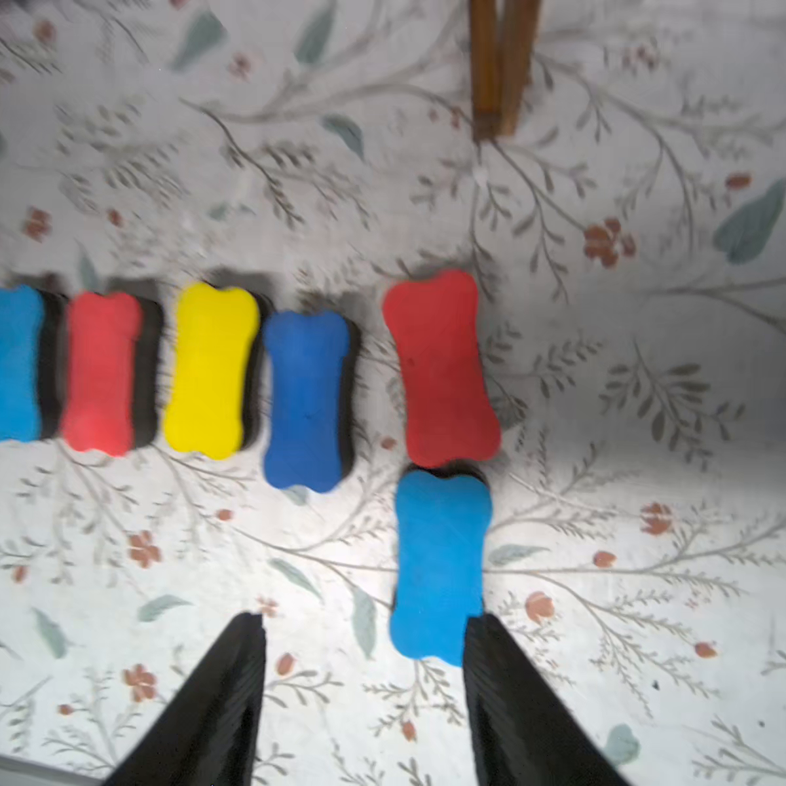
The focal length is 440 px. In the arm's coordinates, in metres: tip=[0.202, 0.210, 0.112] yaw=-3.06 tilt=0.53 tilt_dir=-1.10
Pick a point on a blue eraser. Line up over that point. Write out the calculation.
Blue eraser: at (442, 505)
Where the gripper would land: (416, 526)
Offset right in the picture ≈ 0.011 m
Offset up in the picture ≈ 0.008 m
Picture right, in the arm's axes = (cos(yaw), sin(yaw)) = (cos(-3.06), sin(-3.06)) = (-0.997, -0.082)
Picture up, in the arm's axes = (-sin(yaw), cos(yaw)) = (0.082, -0.997)
Move = offset right × picture right + offset up × picture up = 0.011 × (-0.997, -0.082) + 0.008 × (0.082, -0.997) = (-0.010, -0.009) m
New position = tip + move = (0.202, 0.210) + (-0.010, -0.009) = (0.192, 0.201) m
Distance to move = √((-0.010)² + (-0.009)²) = 0.013 m
Already lined up (within 0.02 m)? 0.013 < 0.02, so yes
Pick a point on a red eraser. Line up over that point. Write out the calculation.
Red eraser: at (429, 309)
Where the gripper would land: (416, 526)
Offset right in the picture ≈ 0.006 m
Offset up in the picture ≈ 0.081 m
Picture right, in the arm's axes = (cos(yaw), sin(yaw)) = (cos(-3.06), sin(-3.06)) = (-0.997, -0.082)
Picture up, in the arm's axes = (-sin(yaw), cos(yaw)) = (0.082, -0.997)
Move = offset right × picture right + offset up × picture up = 0.006 × (-0.997, -0.082) + 0.081 × (0.082, -0.997) = (0.001, -0.081) m
New position = tip + move = (0.202, 0.210) + (0.001, -0.081) = (0.203, 0.129) m
Distance to move = √(0.001² + (-0.081)²) = 0.081 m
Already lined up (within 0.02 m)? 0.081 ≥ 0.02, so no
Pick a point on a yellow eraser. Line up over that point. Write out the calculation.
Yellow eraser: at (219, 315)
Where the gripper would land: (416, 526)
Offset right in the picture ≈ -0.086 m
Offset up in the picture ≈ 0.080 m
Picture right, in the arm's axes = (cos(yaw), sin(yaw)) = (cos(-3.06), sin(-3.06)) = (-0.997, -0.082)
Picture up, in the arm's axes = (-sin(yaw), cos(yaw)) = (0.082, -0.997)
Move = offset right × picture right + offset up × picture up = -0.086 × (-0.997, -0.082) + 0.080 × (0.082, -0.997) = (0.092, -0.073) m
New position = tip + move = (0.202, 0.210) + (0.092, -0.073) = (0.294, 0.137) m
Distance to move = √(0.092² + (-0.073)²) = 0.117 m
Already lined up (within 0.02 m)? 0.117 ≥ 0.02, so no
